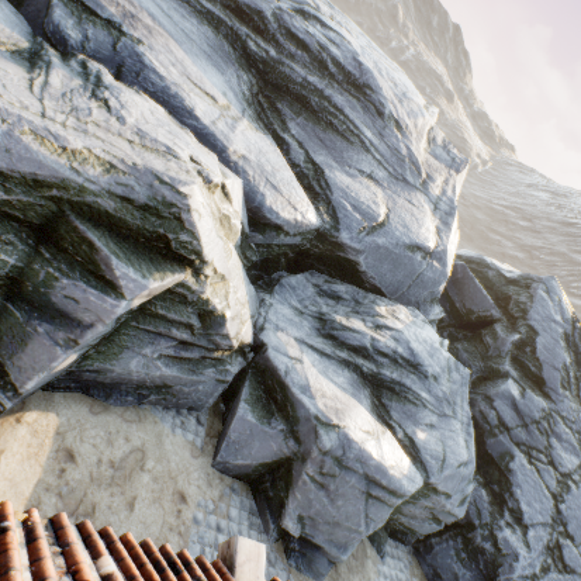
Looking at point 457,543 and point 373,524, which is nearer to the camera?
point 373,524

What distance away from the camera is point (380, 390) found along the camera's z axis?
11003mm

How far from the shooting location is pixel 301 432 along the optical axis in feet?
29.5

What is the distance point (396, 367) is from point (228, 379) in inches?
173

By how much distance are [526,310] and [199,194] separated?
14294 millimetres

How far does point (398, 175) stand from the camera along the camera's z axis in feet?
47.9

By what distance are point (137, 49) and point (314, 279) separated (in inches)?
269

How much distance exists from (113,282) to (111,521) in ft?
11.6

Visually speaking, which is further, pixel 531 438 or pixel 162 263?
pixel 531 438

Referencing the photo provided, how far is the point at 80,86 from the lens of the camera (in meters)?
7.37

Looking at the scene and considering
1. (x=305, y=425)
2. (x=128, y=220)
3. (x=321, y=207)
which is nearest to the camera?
(x=128, y=220)

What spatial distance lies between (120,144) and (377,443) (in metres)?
7.36

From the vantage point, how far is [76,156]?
19.6ft

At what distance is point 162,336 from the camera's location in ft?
26.6

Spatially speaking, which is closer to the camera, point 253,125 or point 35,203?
point 35,203

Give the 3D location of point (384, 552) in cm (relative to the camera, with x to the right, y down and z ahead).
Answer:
(236, 627, 1135)

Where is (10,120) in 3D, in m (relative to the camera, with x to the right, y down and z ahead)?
(-3.22, -2.02, 5.60)

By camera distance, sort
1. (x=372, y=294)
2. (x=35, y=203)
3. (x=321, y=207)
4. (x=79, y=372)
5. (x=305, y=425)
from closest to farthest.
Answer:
(x=35, y=203) < (x=79, y=372) < (x=305, y=425) < (x=321, y=207) < (x=372, y=294)

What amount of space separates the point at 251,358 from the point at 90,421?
10.6 feet

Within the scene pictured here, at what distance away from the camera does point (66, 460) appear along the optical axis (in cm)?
726

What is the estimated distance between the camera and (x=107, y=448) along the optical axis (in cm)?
780

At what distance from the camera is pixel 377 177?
13.9 metres

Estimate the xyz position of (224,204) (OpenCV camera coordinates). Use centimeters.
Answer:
(-119, -165, 861)
